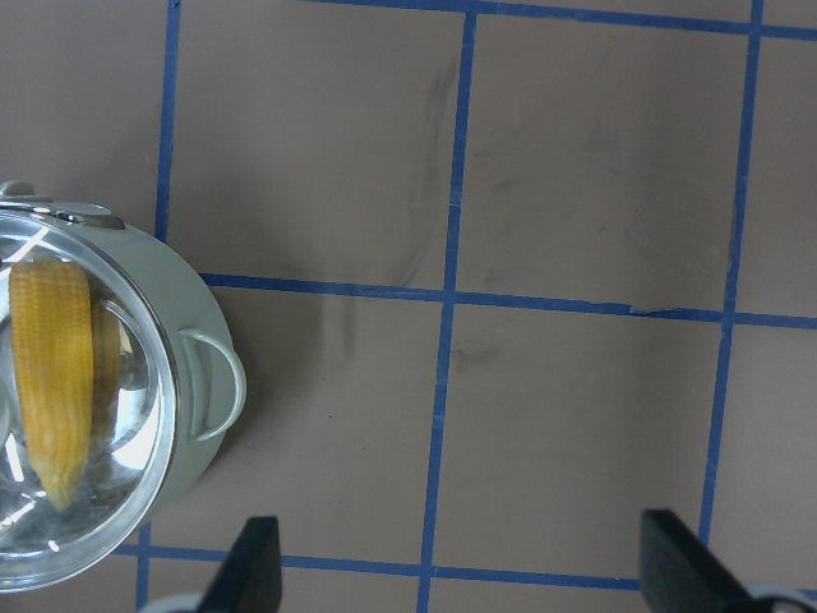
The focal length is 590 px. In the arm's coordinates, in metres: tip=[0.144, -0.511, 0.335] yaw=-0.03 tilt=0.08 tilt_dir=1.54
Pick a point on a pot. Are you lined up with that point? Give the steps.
Pot: pixel (160, 420)
Going straight down, the gripper lands at: (427, 368)
Error right in the picture ≈ -0.173 m
Error up in the picture ≈ -0.014 m
Picture right, in the arm's axes = (cos(yaw), sin(yaw)) = (cos(-0.03), sin(-0.03)) = (1.000, -0.030)
Picture up, in the arm's axes = (-sin(yaw), cos(yaw)) = (0.030, 1.000)
Move = error right * picture right + error up * picture up = -0.173 * (1.000, -0.030) + (-0.014) * (0.030, 1.000) = (-0.173, -0.009) m
Goal = tip + move = (0.144, -0.511) + (-0.173, -0.009) = (-0.029, -0.520) m
Length of the move = sqrt((-0.173)^2 + (-0.009)^2) = 0.173 m
Lined up (within 0.02 m)? 0.173 >= 0.02, so no
